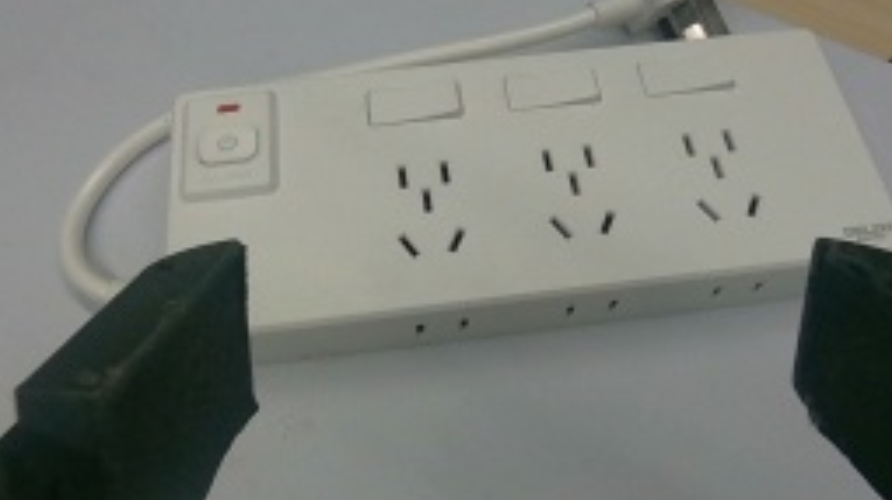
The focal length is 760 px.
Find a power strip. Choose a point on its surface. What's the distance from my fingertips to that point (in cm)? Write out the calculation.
Where the fingertips would meet: at (513, 281), depth ≈ 11.2 cm
Power strip: at (508, 194), depth ≈ 22.5 cm
Ahead = object depth − fingertip depth = 22.5 − 11.2 = 11.3 cm
Right of the fingertips ≈ 0.8 cm
Down from the fingertips ≈ -1.9 cm
Distance = √(ahead² + right² + down²) = √(11.3² + 0.8² + (-1.9)²) = 11.5 cm
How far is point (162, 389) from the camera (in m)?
0.074
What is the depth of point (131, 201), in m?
0.252
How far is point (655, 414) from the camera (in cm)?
21.7
